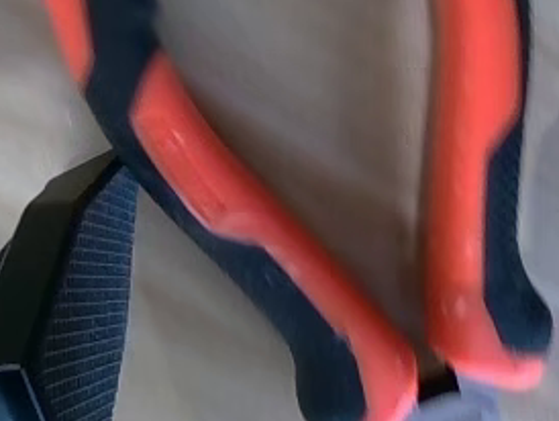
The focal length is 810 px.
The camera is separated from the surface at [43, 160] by 12.9 centimetres.
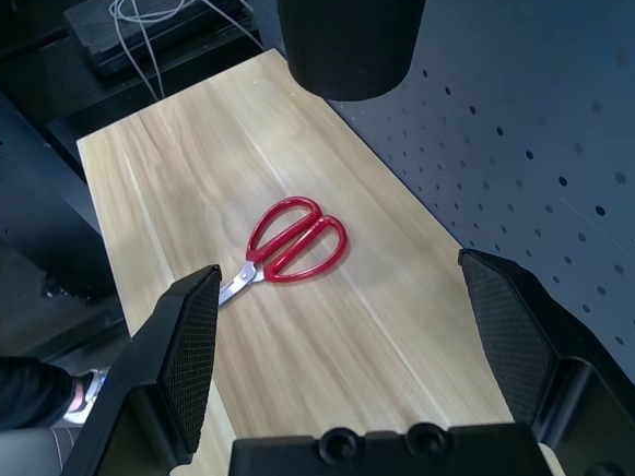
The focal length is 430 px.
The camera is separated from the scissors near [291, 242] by 40.7 centimetres.
